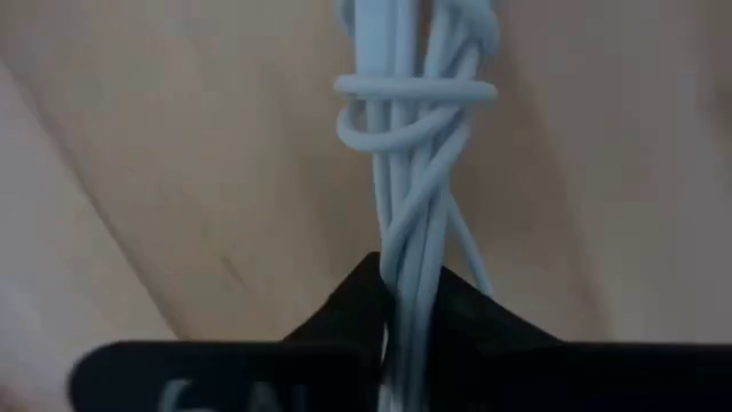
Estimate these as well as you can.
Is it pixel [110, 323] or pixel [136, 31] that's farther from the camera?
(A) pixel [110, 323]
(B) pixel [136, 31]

(A) pixel [110, 323]

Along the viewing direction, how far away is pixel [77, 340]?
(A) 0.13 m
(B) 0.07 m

(A) 0.13 m

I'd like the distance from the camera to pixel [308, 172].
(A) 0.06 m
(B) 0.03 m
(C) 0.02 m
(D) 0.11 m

(D) 0.11 m

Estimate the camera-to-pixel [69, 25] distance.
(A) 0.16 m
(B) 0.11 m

(B) 0.11 m

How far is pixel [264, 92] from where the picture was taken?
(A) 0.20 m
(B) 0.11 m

(B) 0.11 m

